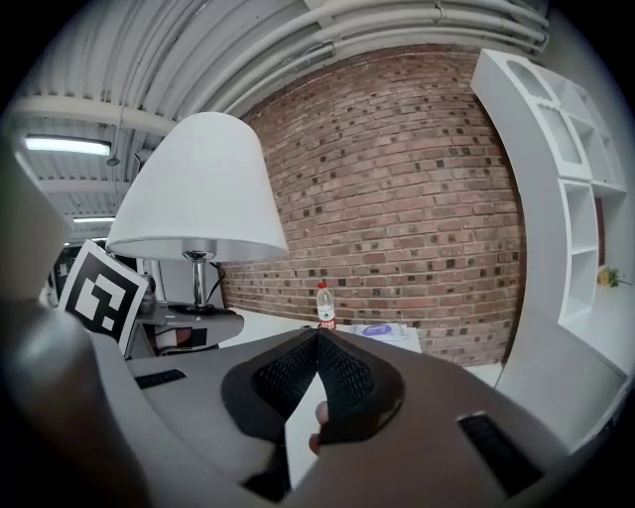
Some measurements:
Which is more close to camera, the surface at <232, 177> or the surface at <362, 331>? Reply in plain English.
The nearer one is the surface at <232, 177>.
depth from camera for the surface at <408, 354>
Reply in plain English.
Looks like 0.065 m.
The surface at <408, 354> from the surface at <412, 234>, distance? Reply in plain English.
About 0.685 m.
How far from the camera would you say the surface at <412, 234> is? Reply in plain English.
That's 0.614 m.
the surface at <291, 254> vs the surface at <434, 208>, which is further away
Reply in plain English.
That would be the surface at <291, 254>.
